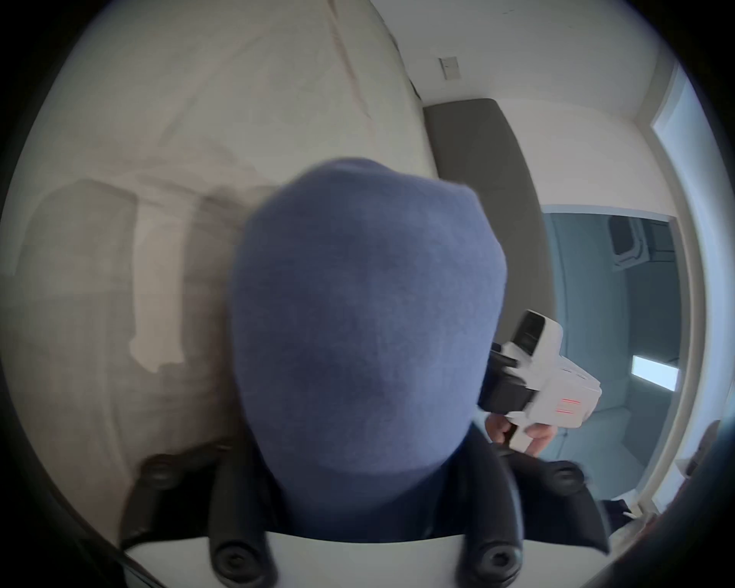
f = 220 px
Q1. How far does the camera sit from the surface at (340, 123) in metres? A rough figure will do. Number only.
A1. 0.14

Q2. What is the distance between the surface at (400, 134) and the surface at (504, 370), measured point to point in metres? A rough figure will do. Number only.
A2. 0.40

Q3. How far is the surface at (400, 134) from where the picture was taken in metres? A rough figure will do. Number only.
A3. 0.33

